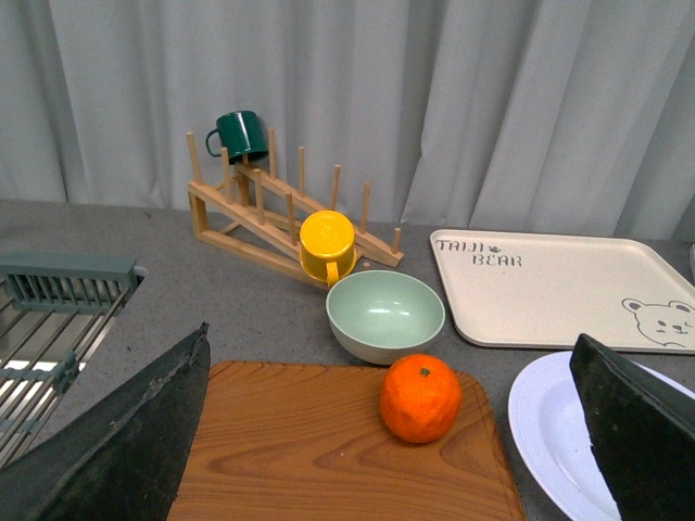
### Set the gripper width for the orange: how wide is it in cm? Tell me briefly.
Just about 7.0 cm.

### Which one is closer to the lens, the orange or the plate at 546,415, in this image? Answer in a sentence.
The nearer one is the orange.

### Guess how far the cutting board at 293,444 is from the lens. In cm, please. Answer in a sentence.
The depth is 39.8 cm.

